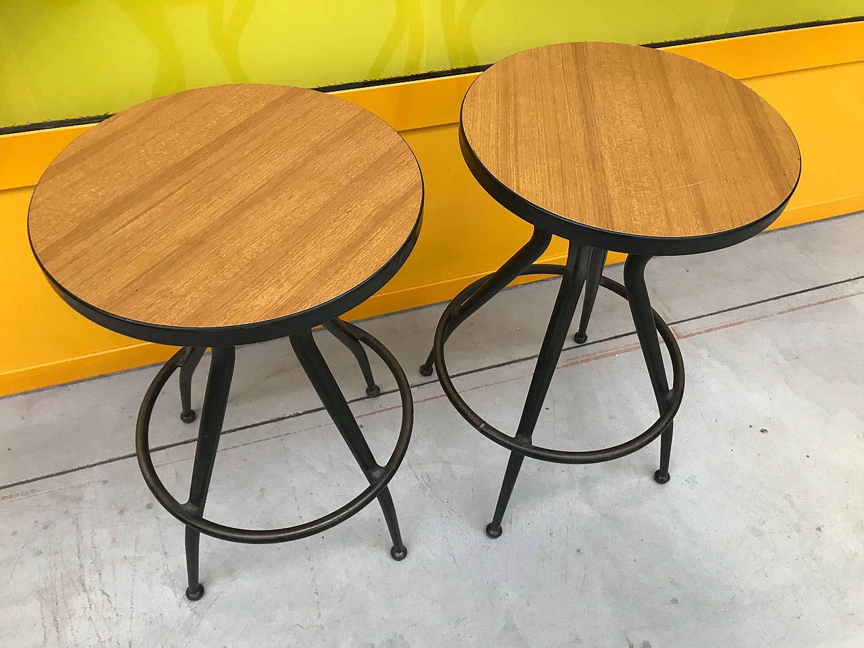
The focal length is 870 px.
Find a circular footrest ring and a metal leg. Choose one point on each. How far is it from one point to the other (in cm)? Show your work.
Circular footrest ring: at (290, 530), depth ≈ 111.4 cm
Metal leg: at (543, 370), depth ≈ 116.6 cm
Difference in the image plane ≈ 38.9 cm
Depth difference = 116.6 - 111.4 = 5.2 cm
Straight-line distance = √(difference in the image plane² + depth difference²) = √(38.9² + 5.2²) = 39.2 cm
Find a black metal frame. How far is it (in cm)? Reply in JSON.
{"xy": [551, 354], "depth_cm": 115.4}
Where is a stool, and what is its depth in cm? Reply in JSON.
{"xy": [235, 256], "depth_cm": 91.4}
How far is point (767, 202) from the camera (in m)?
0.982
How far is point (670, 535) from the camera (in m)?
1.357
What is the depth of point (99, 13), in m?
1.155
